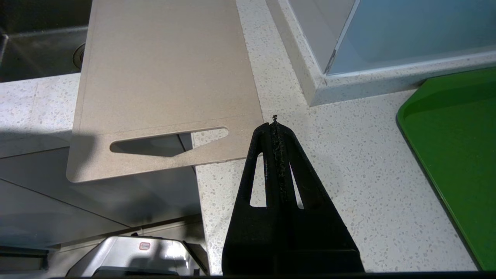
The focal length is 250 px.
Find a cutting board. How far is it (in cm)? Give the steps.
Location: (167, 84)
Endpoints: (79, 91), (255, 91)
Size in the image = 255 − 79 = 176 px
Actual size ≈ 25.4 cm
Distance from the camera = focal length × actual size / size in the image = 250 × 25.4 / 176 = 36.1 cm
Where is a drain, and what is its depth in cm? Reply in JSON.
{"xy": [76, 56], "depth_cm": 64.9}
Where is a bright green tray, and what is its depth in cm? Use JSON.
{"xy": [446, 114], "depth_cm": 36.3}
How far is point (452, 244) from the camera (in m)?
0.28
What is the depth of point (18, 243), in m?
0.86
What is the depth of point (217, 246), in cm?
27.3
